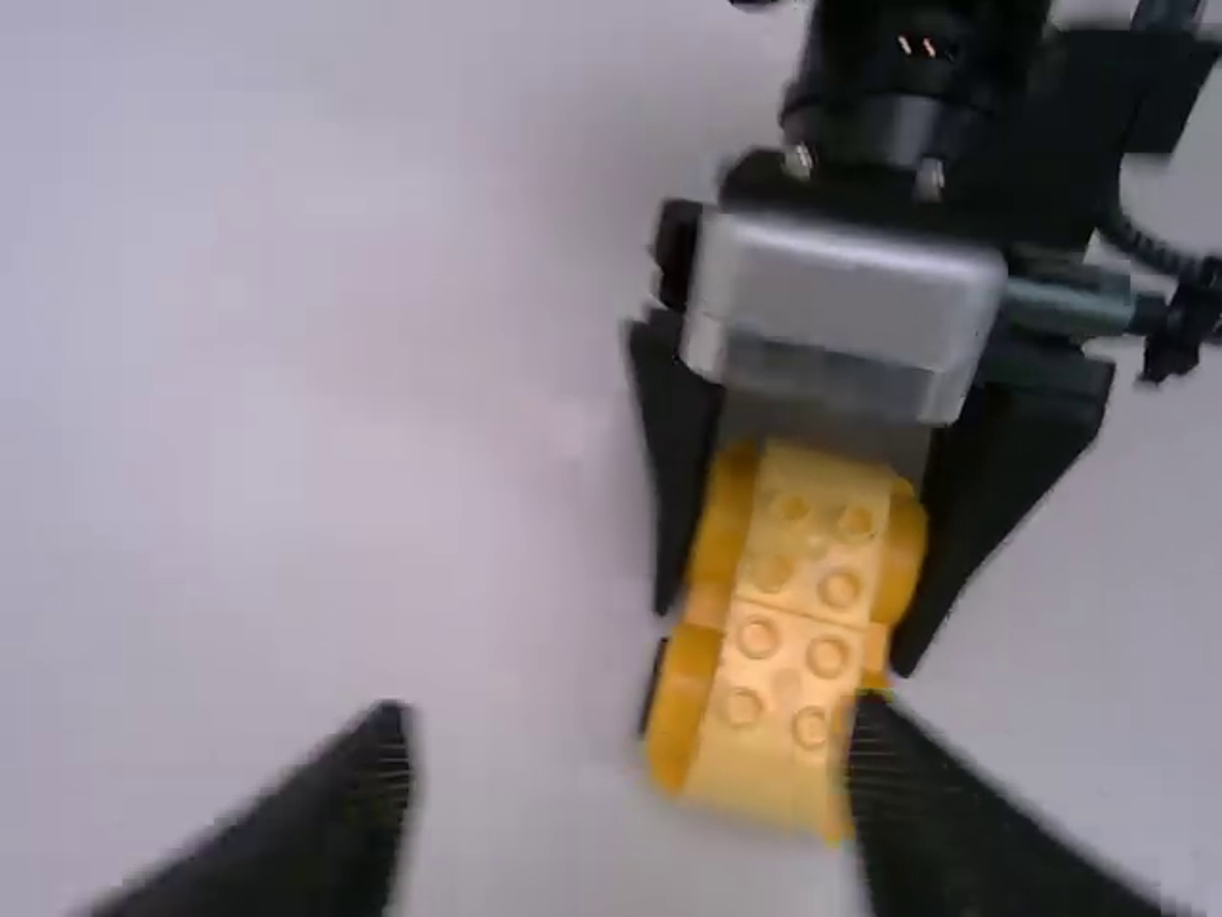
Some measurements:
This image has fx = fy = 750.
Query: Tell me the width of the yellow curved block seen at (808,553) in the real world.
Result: Roughly 5.0 centimeters.
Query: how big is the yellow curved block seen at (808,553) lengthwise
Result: 8.7 centimeters, roughly.
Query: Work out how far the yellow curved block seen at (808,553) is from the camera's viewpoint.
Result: I'd estimate 17.8 centimeters.
